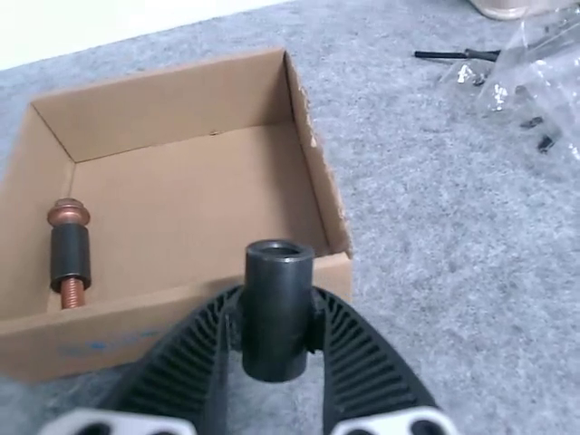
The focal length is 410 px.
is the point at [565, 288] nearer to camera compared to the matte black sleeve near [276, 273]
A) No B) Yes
A)
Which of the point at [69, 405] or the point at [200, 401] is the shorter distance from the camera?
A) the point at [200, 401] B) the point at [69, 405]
A)
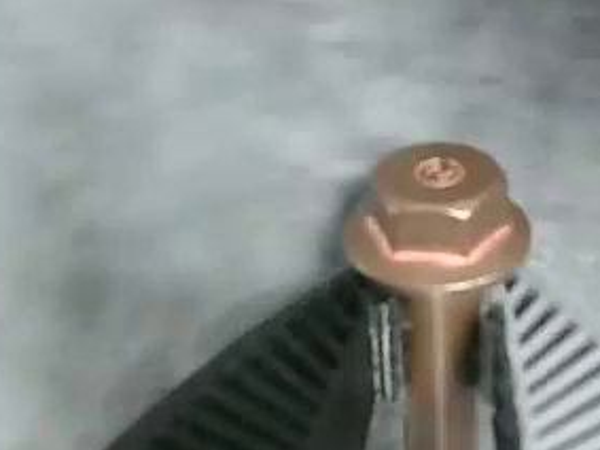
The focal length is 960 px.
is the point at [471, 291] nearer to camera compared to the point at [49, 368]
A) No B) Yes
B)
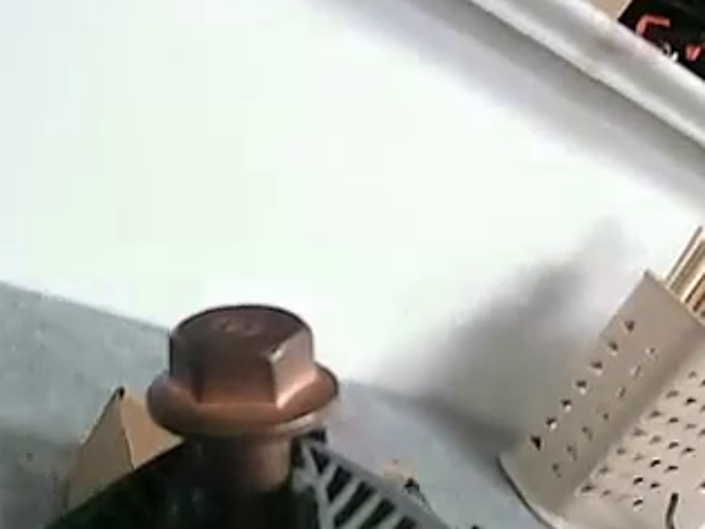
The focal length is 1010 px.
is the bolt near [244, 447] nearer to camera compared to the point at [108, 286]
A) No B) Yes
B)
